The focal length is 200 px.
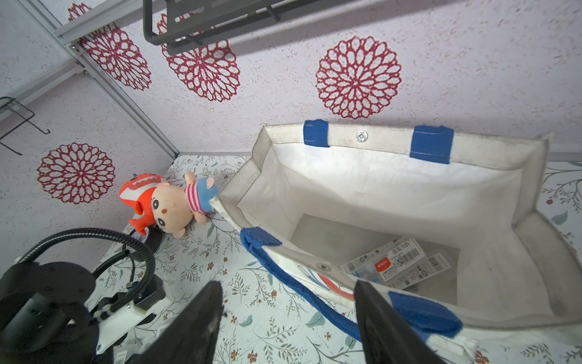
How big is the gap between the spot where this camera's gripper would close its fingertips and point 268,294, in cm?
34.3

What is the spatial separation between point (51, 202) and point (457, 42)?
1.003 metres

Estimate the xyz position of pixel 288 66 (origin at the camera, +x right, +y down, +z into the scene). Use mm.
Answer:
(0, -229, 447)

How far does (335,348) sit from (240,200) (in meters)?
0.263

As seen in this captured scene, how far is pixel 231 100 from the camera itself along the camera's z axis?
22.38 inches

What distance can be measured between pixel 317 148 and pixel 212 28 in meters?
0.244

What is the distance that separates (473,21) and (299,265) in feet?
1.368

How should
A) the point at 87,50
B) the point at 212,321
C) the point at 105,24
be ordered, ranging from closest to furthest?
the point at 212,321
the point at 105,24
the point at 87,50

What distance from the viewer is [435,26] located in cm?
32.4

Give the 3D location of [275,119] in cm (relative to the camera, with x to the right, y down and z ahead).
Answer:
(-3.5, -15.3, 57.0)

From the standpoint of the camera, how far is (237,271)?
445mm

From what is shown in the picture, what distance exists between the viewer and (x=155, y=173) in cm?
81.4

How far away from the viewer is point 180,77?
56.1 centimetres

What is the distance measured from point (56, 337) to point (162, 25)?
0.539 metres

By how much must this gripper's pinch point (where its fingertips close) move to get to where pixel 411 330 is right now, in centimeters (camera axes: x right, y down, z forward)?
(3.8, -0.6, -3.1)

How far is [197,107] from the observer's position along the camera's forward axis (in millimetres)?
628

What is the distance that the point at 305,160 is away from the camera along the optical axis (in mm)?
327

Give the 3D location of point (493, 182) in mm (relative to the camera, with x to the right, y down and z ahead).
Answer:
(201, 4, 199)

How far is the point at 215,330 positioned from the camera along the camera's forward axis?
0.273ft

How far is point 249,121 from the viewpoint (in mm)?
609

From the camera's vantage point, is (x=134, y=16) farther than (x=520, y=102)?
Yes

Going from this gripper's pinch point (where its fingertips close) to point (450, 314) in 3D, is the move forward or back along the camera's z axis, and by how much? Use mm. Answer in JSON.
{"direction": "forward", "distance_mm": 38}

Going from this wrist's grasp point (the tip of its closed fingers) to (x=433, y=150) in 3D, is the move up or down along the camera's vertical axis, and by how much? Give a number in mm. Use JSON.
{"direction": "up", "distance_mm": 79}

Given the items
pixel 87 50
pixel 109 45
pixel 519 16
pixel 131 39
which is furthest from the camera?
pixel 87 50

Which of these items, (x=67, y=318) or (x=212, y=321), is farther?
(x=67, y=318)

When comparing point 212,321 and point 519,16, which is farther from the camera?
point 519,16

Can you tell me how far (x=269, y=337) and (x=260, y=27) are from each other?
467 millimetres
